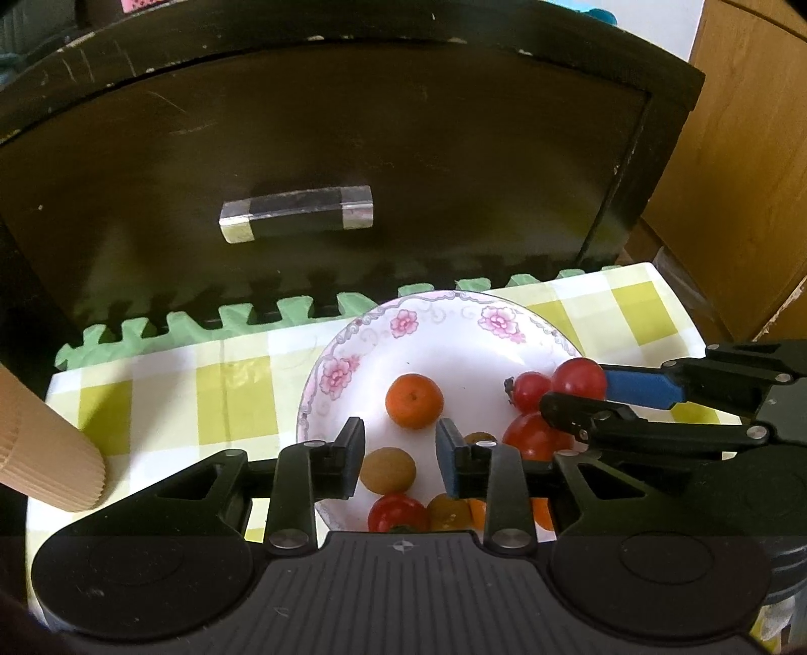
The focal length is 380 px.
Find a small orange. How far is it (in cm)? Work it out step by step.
Pixel: (414, 401)
Opposite edges: (397, 424), (431, 379)
Size in the image = sqrt((431 - 397)^2 + (424 - 379)^2) = 56 px
Real size ≈ 3.2 cm
Depth = focal length * real size / size in the image = 380 * 3.2 / 56 = 21.7 cm
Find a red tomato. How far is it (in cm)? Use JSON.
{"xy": [580, 378], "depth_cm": 16.4}
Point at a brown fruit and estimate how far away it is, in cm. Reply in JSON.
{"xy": [389, 470], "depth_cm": 18.7}
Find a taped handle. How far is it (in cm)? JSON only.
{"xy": [298, 214], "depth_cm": 19.8}
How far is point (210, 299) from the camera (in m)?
0.26
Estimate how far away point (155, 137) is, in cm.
14.9
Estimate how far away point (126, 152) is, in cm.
14.9
